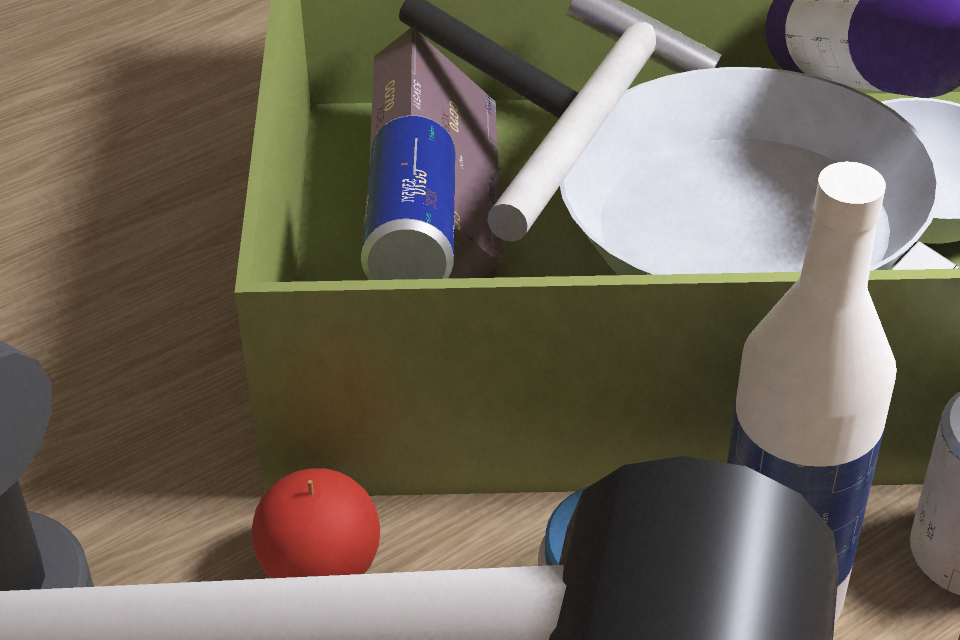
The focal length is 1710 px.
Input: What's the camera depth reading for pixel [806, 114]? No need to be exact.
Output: 116 centimeters, roughly.
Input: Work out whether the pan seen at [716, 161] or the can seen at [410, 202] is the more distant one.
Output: The pan.
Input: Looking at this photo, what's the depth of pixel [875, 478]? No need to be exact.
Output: Somewhere near 103 centimeters.
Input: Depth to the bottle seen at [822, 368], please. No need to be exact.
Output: Roughly 82 centimeters.
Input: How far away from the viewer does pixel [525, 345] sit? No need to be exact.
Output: 95 centimeters or so.
